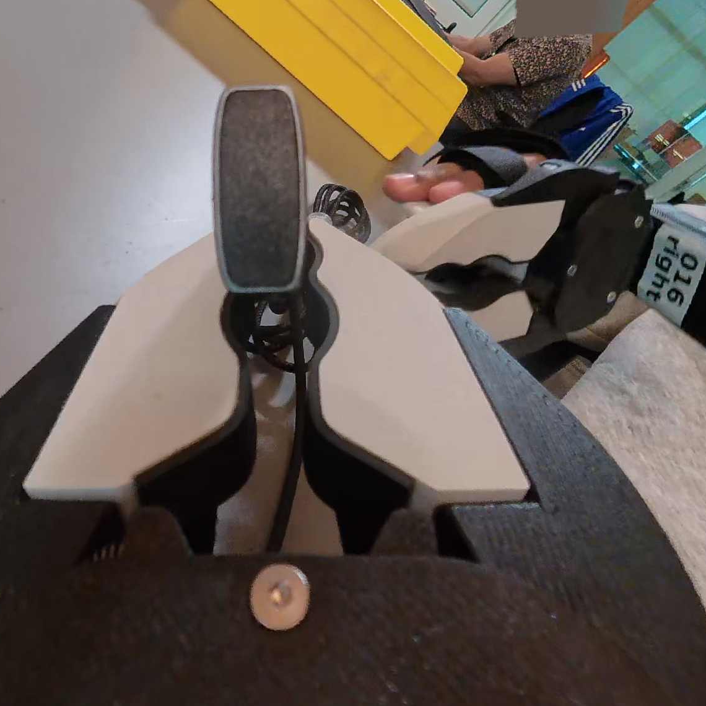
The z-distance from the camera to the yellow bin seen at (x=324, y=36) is 42.0 centimeters.
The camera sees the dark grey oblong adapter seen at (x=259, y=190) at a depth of 7.6 centimeters.
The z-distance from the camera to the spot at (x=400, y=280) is 10.1 centimeters.
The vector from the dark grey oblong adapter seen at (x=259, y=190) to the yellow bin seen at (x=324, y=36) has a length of 43.9 centimeters.
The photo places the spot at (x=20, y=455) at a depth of 6.6 centimeters.
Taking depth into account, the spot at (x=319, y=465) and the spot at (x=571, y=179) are 18.9 centimeters apart.
